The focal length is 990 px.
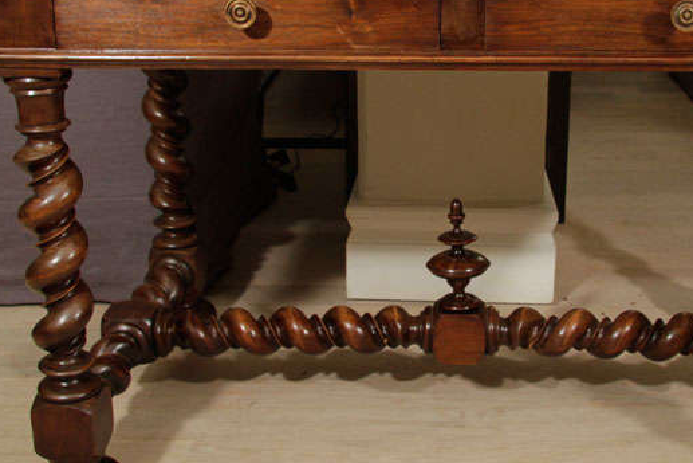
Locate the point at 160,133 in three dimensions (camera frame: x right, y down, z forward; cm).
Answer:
(-29, -15, 156)

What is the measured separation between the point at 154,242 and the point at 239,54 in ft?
1.99

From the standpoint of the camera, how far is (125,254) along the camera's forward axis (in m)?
1.80

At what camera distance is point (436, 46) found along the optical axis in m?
1.07

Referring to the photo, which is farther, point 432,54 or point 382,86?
point 382,86

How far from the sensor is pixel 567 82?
6.55 ft

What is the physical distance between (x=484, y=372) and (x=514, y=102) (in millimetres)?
477

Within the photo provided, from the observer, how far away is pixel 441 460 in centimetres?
134

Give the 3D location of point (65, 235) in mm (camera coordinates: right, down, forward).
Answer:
(-331, 3, 1208)

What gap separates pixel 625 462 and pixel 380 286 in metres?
0.62

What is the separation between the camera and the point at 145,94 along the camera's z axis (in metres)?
1.59

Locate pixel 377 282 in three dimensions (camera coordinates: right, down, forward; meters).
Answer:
(0.06, 0.09, 1.82)

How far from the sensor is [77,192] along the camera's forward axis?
1.19 m

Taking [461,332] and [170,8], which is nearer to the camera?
[170,8]

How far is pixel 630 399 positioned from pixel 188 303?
2.27 ft

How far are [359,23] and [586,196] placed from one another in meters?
1.35

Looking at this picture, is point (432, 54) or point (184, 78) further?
point (184, 78)

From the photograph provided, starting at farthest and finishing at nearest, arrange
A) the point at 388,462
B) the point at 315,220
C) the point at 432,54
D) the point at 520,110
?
the point at 315,220
the point at 520,110
the point at 388,462
the point at 432,54

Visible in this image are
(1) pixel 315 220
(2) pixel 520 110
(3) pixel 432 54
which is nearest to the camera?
(3) pixel 432 54

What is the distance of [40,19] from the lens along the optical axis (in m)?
1.10

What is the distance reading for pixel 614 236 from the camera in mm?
2049

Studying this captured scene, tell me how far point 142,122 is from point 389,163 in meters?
0.43

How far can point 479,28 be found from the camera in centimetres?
105
